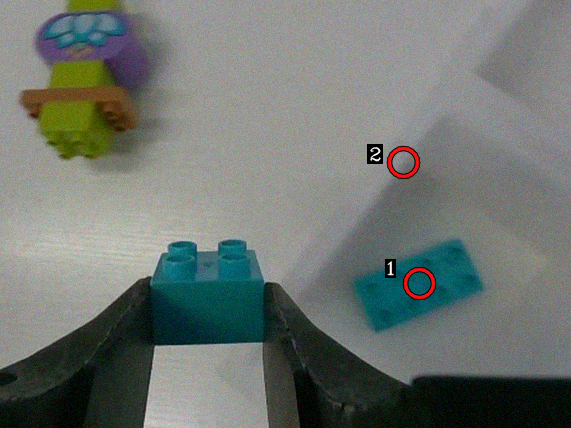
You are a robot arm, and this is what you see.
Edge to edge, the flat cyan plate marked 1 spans 1.2 inches.
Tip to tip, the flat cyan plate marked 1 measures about 2.5 inches.
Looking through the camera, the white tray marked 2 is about 8.6 inches away.
